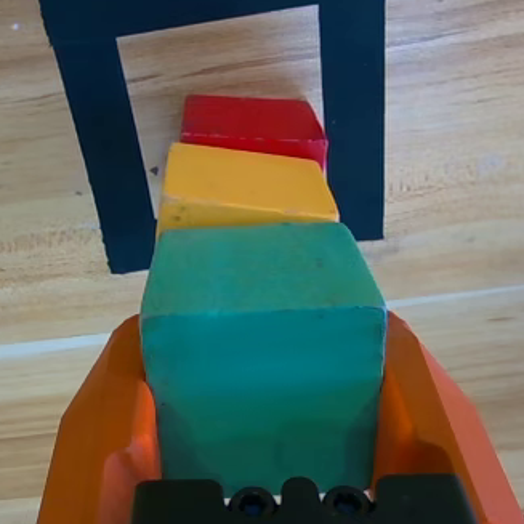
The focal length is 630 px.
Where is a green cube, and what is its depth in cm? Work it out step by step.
Pixel: (260, 343)
Edges: (146, 364), (383, 353)
Size in pixels = √((383 − 146)² + (364 − 353)²) = 237 px
True size ≈ 4.1 cm
Depth = focal length × true size / size in pixels = 630 × 4.1 / 237 = 10.9 cm
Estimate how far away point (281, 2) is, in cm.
18.8
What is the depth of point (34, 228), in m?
0.229
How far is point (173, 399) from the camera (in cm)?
11.4
